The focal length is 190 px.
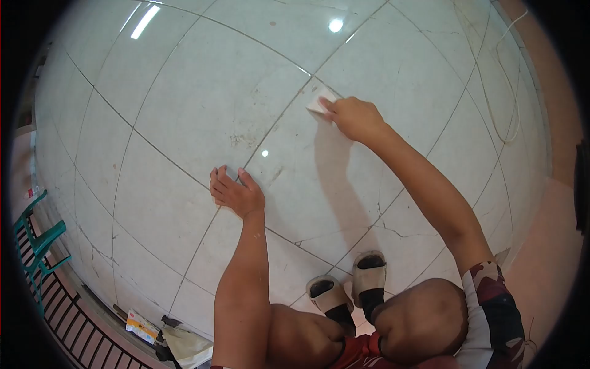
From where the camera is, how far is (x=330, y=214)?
52.3 centimetres

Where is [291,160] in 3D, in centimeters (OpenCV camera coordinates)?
(-2.3, -6.8, 47.6)

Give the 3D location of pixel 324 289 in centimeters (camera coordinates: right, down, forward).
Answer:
(8.3, 34.3, 56.8)

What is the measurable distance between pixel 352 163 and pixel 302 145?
13.8cm

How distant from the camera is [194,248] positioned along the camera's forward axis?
1.750 ft

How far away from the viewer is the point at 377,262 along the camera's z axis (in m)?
0.55

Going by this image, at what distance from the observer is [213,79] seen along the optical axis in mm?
391

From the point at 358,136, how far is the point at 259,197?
28.0cm

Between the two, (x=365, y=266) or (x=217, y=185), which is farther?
(x=365, y=266)

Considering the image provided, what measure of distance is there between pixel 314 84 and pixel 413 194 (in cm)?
34.1

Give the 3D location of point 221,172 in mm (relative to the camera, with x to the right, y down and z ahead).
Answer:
(-191, -36, 435)

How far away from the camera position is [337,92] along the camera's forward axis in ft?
1.39

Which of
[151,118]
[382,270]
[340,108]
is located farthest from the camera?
[382,270]

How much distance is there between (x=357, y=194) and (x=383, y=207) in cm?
10.1

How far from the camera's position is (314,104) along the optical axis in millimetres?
429

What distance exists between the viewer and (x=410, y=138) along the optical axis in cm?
46.5

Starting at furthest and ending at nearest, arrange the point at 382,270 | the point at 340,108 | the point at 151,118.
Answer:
the point at 382,270 → the point at 151,118 → the point at 340,108

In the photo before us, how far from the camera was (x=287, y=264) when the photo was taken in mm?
566

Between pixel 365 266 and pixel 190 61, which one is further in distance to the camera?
pixel 365 266

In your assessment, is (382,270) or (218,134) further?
(382,270)

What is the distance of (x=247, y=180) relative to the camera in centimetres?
45.6

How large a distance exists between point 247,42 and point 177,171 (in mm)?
405

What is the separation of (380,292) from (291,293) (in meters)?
0.32
